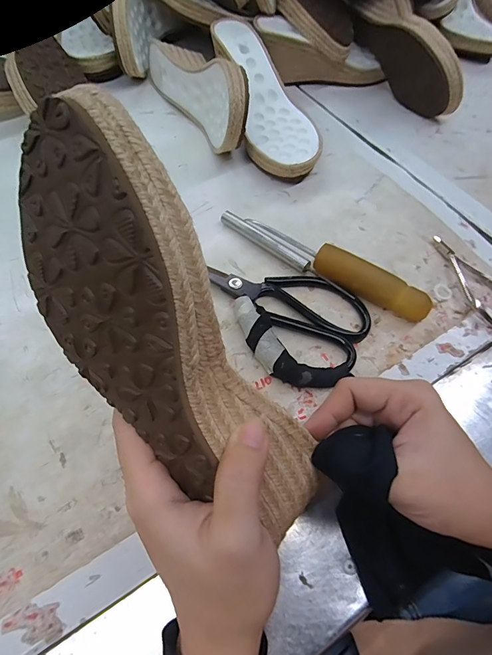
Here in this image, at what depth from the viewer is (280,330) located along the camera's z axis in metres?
0.313

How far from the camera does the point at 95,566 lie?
22.5 cm

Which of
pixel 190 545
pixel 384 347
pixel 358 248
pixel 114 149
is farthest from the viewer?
pixel 358 248

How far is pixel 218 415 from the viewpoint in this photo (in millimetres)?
177

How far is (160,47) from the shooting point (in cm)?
45.2

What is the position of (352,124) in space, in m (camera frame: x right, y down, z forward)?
(0.136, -0.261, 0.479)

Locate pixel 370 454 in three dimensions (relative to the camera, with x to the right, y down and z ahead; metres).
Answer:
(0.064, 0.065, 0.191)

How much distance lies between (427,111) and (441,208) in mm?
173

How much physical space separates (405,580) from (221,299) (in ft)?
0.785

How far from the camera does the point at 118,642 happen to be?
223 mm

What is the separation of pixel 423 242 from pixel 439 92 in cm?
22.4

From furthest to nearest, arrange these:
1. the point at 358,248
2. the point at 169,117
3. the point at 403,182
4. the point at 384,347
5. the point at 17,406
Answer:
the point at 169,117 > the point at 403,182 > the point at 358,248 > the point at 384,347 > the point at 17,406

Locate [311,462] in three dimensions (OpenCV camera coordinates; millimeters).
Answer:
(38, 77, 214)

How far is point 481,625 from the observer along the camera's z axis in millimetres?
322

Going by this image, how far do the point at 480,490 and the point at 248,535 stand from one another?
122 mm

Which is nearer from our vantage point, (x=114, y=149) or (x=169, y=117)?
(x=114, y=149)

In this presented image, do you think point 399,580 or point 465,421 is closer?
point 399,580

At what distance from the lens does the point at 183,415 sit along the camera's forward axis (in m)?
0.163

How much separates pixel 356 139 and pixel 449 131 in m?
0.124

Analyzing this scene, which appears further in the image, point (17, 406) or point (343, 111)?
point (343, 111)

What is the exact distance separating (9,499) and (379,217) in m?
0.401

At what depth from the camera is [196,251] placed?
0.145 metres

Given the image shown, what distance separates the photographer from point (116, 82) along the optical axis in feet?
1.651
